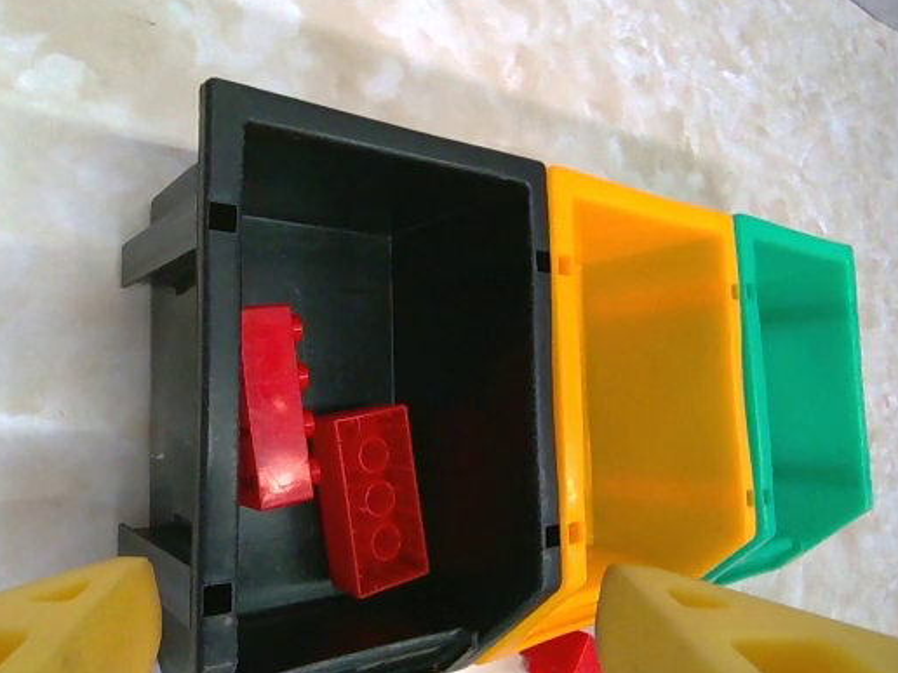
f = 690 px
> Sliding the orange-yellow bin at (646,376) straight sideways out of the frame, which way is the longer trip, left or right?
left
> Taking x to grow rightward, would the offset dx = x_centre - x_object for the green bin at (803,376) be negative or positive?
negative
